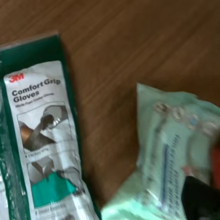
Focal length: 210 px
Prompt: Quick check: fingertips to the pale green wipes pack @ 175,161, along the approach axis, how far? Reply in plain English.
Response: The axial distance from the jaws to the pale green wipes pack @ 175,161 is 6.2 cm.

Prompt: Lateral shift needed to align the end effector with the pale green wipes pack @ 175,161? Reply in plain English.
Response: Relative to the jaws, the side-to-side position of the pale green wipes pack @ 175,161 is 7.3 cm right.

